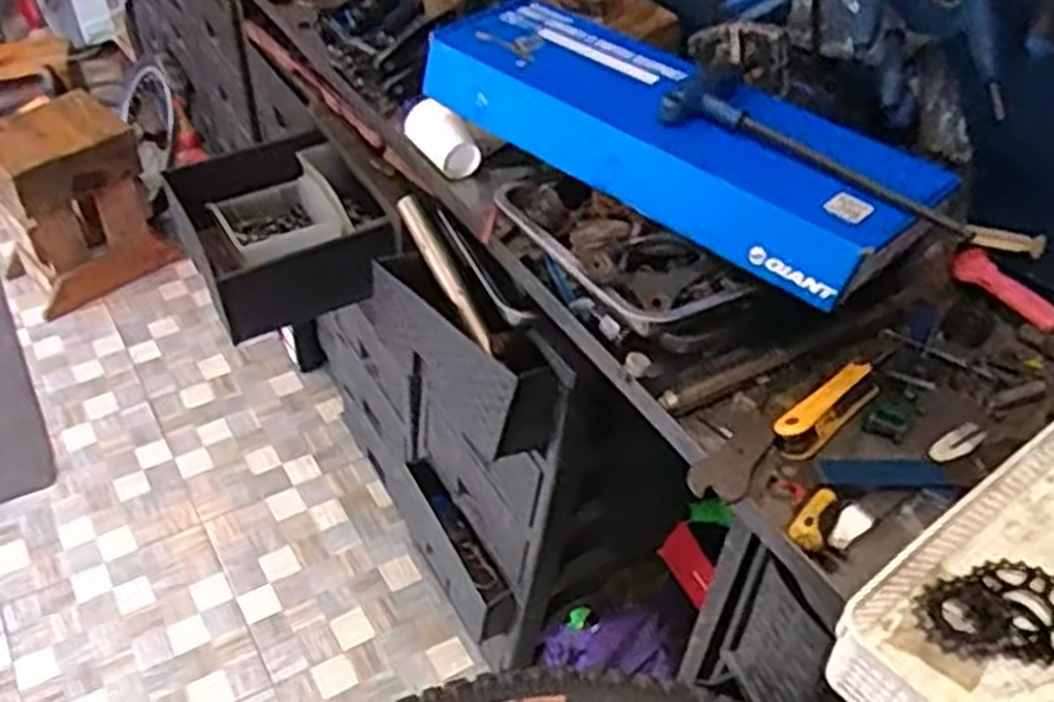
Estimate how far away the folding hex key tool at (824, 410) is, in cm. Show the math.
Edges: (779, 450), (873, 369)
Actual size parallel to the image plane: about 11.3 cm
Size in the image = sqrt((873 - 779)^2 + (450 - 369)^2) = 124 px
Focal length: about 920 px
Distance = focal length * actual size / size in the image = 920 * 11.3 / 124 = 83.8 cm
